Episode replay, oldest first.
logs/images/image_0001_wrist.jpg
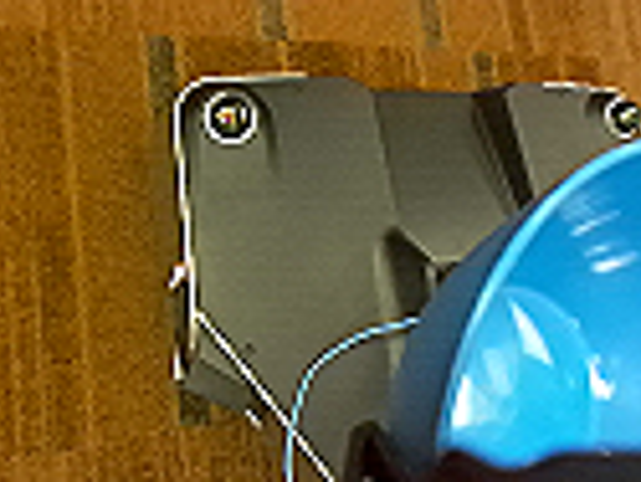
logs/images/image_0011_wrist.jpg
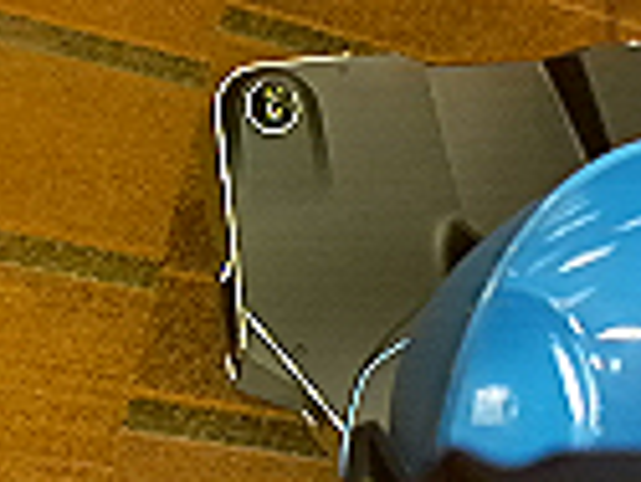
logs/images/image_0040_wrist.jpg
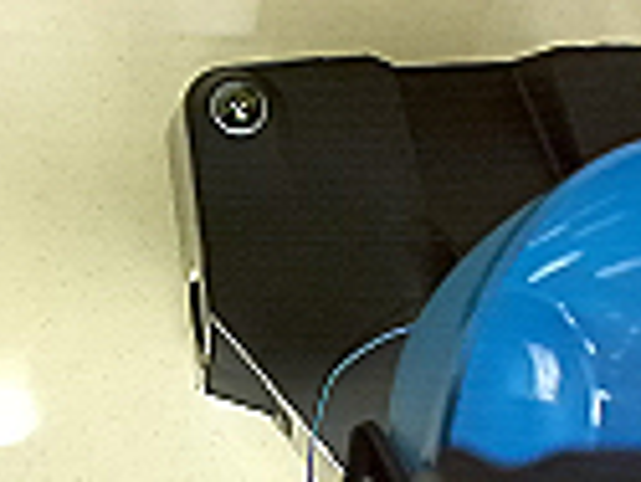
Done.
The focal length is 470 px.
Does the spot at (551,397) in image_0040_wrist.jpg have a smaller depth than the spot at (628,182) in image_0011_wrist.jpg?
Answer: no
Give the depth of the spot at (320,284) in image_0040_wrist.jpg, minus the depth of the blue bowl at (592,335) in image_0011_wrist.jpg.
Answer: 0.241 metres
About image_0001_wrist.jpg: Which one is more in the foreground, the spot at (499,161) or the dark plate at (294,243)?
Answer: the dark plate at (294,243)
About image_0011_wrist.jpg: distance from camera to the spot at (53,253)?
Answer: 0.671 metres
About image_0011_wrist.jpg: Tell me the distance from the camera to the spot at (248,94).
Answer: 0.443 metres
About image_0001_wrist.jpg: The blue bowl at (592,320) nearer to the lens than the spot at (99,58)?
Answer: yes
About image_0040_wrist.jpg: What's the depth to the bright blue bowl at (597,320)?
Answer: 0.182 metres
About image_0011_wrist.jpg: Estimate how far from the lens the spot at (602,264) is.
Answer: 0.170 metres
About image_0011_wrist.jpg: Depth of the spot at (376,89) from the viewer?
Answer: 0.487 metres
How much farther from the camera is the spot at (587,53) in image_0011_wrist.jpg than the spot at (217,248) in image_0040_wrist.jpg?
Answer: 0.130 metres
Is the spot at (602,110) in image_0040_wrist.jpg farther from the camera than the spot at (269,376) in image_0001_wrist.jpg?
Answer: yes
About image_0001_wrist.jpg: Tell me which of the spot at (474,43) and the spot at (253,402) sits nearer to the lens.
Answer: the spot at (253,402)
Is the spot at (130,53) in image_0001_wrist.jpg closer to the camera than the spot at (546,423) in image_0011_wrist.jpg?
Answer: no
